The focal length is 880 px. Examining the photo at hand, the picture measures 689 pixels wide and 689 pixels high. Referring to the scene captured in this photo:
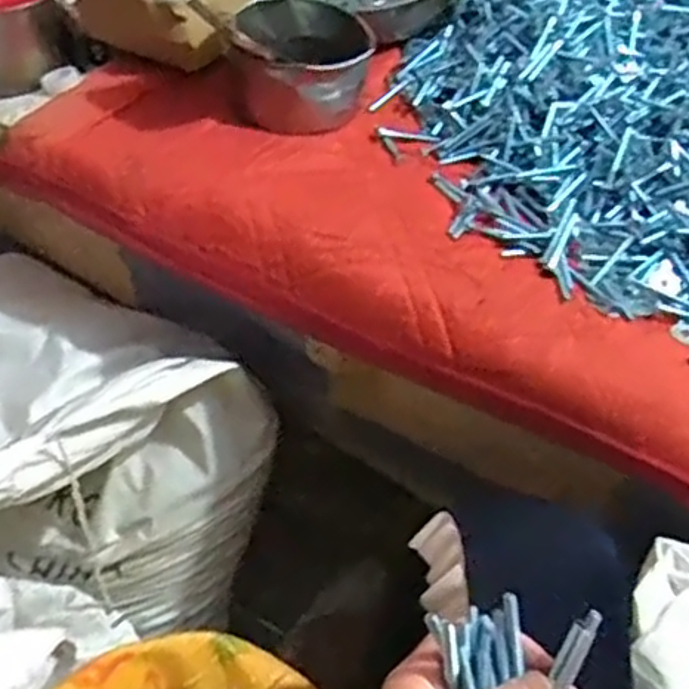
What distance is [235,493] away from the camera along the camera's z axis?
2.727 ft

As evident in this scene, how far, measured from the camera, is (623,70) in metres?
0.789

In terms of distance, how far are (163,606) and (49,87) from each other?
0.503 m

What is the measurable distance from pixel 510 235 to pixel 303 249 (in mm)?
168

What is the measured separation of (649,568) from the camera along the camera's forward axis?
58.9cm

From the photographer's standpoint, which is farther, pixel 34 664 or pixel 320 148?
pixel 320 148

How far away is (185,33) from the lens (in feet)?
2.667

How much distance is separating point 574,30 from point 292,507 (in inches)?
22.92

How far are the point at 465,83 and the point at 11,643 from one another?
591 millimetres

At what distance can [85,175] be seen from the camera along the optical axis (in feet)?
2.541

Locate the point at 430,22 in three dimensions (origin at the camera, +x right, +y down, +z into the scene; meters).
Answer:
(0.092, -0.344, 0.913)

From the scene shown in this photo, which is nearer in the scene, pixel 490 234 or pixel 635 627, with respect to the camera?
pixel 635 627

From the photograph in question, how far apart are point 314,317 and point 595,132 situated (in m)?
0.302

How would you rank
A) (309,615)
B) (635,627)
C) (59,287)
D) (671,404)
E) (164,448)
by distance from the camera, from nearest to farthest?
(635,627) < (671,404) < (164,448) < (59,287) < (309,615)

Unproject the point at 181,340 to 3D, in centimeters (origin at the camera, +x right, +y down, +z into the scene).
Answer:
(-15.3, -0.5, 85.7)

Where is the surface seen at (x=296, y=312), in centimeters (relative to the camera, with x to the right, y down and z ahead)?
(-3.7, -2.6, 71.0)

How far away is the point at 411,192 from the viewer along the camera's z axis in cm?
75.9

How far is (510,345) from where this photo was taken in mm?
648

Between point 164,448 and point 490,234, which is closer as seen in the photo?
point 490,234

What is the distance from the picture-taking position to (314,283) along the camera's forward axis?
0.699 metres

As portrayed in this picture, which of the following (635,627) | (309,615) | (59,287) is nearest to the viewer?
(635,627)

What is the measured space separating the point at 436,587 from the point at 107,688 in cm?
29.5

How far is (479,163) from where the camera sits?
785 mm
